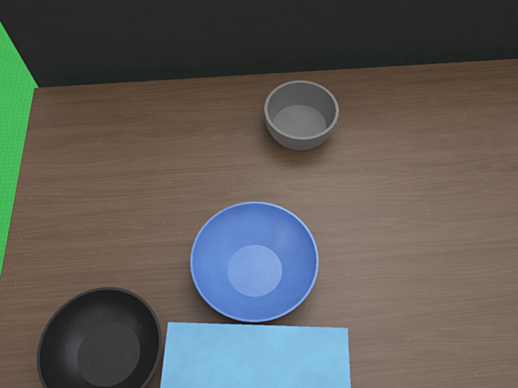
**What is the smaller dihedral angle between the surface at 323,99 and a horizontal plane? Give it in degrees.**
81°

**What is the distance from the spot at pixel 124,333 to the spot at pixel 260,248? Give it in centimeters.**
18 cm

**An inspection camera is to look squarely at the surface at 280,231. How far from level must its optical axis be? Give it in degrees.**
48°

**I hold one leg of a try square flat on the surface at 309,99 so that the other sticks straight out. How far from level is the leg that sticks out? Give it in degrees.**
20°

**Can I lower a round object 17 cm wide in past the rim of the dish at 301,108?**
no

